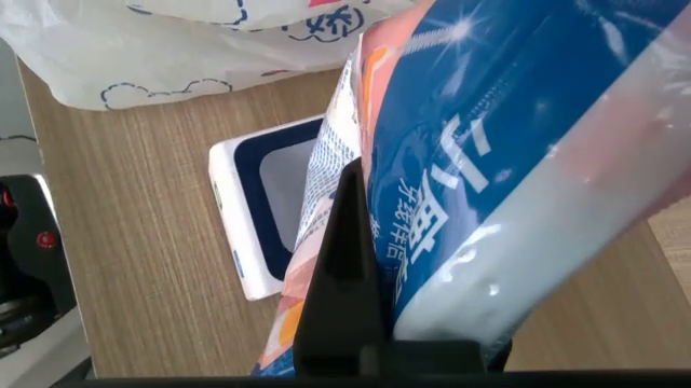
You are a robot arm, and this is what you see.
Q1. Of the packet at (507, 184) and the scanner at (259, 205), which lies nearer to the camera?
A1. The packet.

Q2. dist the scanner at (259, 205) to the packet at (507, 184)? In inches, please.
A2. 6.3 in.

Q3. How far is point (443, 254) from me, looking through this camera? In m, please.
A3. 0.063 m.

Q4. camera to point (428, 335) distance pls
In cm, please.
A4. 6.5 cm.

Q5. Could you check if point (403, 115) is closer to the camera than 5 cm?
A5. No.

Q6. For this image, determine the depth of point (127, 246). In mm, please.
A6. 224 mm.

